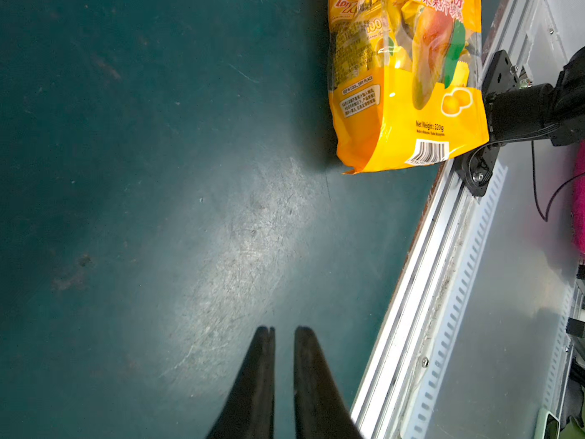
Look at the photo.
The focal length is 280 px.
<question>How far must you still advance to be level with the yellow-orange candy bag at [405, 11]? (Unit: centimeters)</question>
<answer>Roughly 18.0 cm</answer>
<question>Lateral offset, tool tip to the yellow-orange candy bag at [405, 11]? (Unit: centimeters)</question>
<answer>8.9 cm right</answer>
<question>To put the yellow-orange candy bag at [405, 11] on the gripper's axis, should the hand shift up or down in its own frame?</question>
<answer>Up</answer>
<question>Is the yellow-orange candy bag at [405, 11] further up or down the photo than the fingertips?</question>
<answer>Up</answer>
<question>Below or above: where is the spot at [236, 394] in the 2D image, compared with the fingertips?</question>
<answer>Below</answer>
